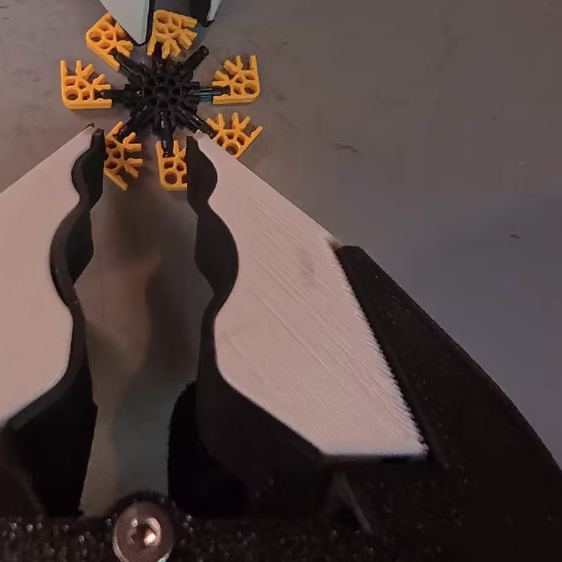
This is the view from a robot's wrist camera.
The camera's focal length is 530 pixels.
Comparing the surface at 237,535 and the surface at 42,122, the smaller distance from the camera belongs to the surface at 237,535.
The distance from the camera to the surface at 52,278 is 8.2 cm.
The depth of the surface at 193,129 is 15.2 cm.
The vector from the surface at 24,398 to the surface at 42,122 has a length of 10.3 cm.
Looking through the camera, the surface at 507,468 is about 7.5 cm away.
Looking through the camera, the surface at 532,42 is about 19.4 cm away.
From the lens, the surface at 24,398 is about 6.6 cm away.
